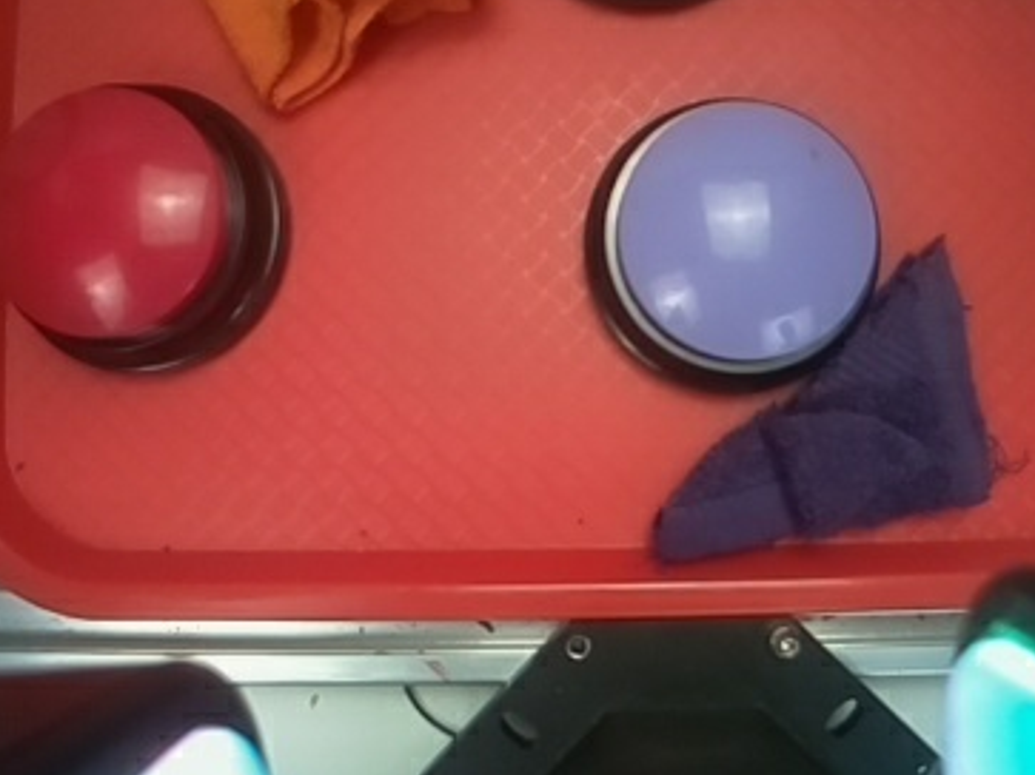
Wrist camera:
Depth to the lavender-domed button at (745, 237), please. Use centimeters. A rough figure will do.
27 cm.

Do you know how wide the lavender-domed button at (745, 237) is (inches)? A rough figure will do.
3 in.

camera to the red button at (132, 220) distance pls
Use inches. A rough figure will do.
10 in.

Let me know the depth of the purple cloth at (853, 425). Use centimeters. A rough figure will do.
27 cm.

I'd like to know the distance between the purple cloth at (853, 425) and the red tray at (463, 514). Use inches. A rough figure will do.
5 in.

